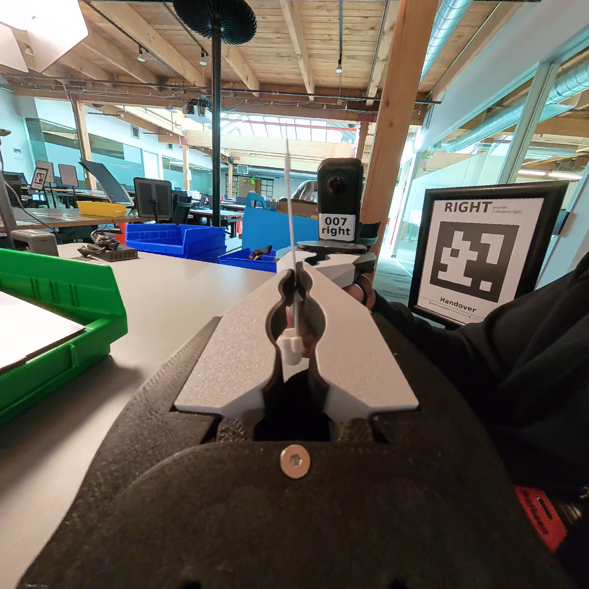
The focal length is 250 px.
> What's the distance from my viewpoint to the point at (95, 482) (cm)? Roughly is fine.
5 cm
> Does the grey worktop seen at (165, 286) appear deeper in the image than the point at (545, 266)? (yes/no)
no
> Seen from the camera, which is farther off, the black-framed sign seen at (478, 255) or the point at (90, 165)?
the point at (90, 165)
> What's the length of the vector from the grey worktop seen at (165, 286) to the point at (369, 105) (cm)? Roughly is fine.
601 cm
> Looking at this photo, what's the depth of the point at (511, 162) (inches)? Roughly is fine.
89 in
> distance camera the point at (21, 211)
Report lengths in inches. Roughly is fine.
74 in
